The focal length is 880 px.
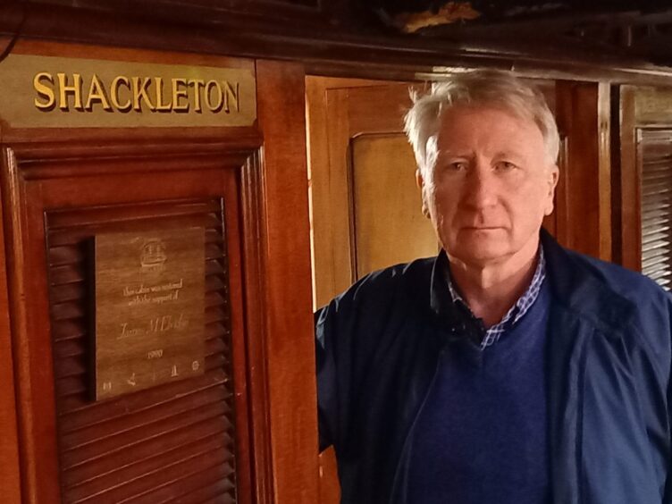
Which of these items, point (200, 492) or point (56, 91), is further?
point (200, 492)

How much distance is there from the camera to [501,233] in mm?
1286

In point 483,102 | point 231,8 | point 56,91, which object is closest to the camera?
point 56,91

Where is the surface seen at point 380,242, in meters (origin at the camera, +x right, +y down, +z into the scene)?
(0.10, -0.02, 2.07)

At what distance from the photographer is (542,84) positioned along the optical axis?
178cm

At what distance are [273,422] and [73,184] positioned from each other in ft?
1.42

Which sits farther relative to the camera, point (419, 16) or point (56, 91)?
point (419, 16)

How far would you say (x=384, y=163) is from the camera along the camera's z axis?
2035 millimetres

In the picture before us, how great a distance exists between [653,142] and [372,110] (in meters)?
0.70

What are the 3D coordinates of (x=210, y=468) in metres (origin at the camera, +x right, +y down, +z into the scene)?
(-0.16, 0.27, 1.10)

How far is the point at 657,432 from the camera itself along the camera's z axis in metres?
1.33

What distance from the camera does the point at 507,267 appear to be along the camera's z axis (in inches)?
52.8

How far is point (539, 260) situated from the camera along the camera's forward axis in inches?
54.6

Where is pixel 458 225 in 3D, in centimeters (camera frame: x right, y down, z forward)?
(18, -4, 130)

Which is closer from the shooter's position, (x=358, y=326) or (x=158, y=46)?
(x=158, y=46)

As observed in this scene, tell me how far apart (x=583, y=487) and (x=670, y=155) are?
122cm

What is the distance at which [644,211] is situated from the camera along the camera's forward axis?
215cm

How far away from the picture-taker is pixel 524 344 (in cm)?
132

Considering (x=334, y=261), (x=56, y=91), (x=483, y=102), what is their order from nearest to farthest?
(x=56, y=91) → (x=483, y=102) → (x=334, y=261)

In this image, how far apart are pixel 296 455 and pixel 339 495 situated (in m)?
0.91

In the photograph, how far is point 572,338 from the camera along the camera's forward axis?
1304 millimetres

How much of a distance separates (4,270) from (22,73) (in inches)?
7.7

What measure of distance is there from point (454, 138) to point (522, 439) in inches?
17.7
